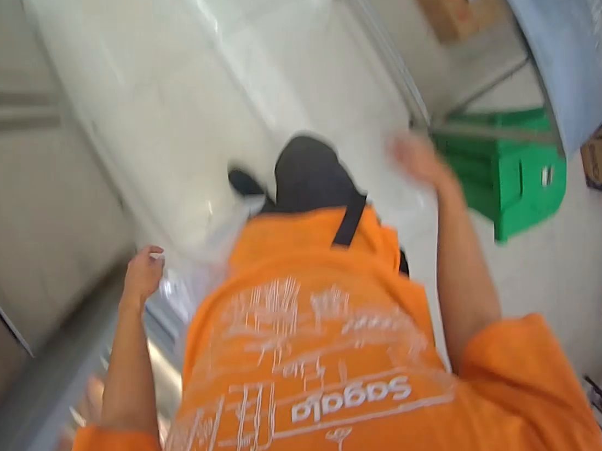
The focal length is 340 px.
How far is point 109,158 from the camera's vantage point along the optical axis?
3.951ft

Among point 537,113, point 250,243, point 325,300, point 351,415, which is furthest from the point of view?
point 537,113

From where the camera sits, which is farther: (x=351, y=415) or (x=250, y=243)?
(x=250, y=243)

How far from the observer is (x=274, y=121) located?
122.8 cm

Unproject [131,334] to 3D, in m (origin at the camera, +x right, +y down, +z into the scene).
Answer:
(-0.258, 0.179, 0.461)

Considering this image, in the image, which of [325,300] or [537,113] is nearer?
[325,300]

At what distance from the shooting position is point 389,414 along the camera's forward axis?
0.178 m

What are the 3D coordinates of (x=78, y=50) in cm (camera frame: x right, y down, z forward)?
(-96.0, -75.2, 107.8)

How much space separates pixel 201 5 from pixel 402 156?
3.570 ft

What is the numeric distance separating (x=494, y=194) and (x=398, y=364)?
912mm

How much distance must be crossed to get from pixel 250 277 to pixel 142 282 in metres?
0.268

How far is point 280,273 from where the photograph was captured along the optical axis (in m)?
0.383

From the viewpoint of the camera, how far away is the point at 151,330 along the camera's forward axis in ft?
3.803

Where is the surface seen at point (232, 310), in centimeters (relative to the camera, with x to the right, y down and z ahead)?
(-7.3, 9.4, 35.4)

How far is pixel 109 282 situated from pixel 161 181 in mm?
506

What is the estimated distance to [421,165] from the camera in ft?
1.727

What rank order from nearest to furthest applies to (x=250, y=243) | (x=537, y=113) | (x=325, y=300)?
(x=325, y=300), (x=250, y=243), (x=537, y=113)

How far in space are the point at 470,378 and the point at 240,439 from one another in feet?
0.690

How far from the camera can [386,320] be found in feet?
0.940

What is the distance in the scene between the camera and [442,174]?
49.0cm

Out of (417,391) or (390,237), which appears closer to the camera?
(417,391)

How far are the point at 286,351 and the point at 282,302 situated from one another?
7.3 cm

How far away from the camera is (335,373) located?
0.224 m
